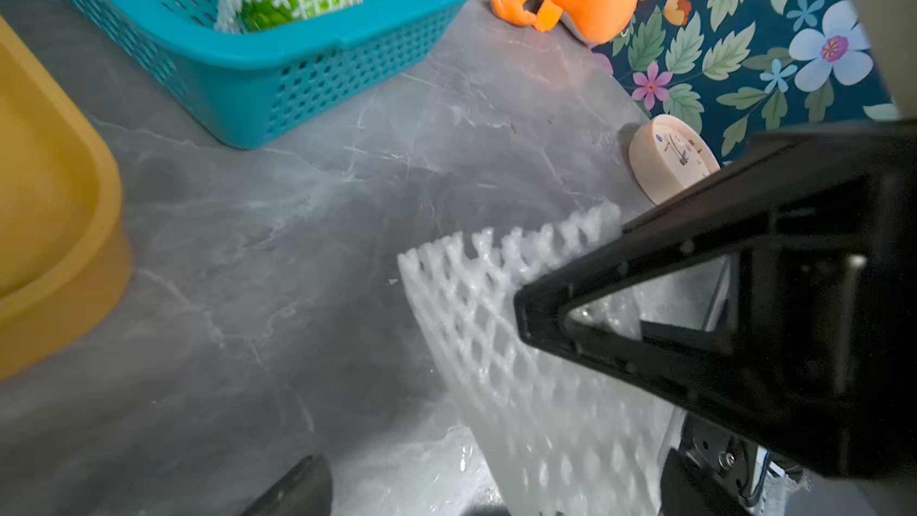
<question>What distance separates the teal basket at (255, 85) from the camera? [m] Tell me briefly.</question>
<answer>Somewhere near 0.176 m.</answer>
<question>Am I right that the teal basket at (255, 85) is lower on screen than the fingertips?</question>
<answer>No.</answer>
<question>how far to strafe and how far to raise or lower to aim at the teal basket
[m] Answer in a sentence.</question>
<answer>The offset is 0.120 m to the left and 0.083 m up.</answer>
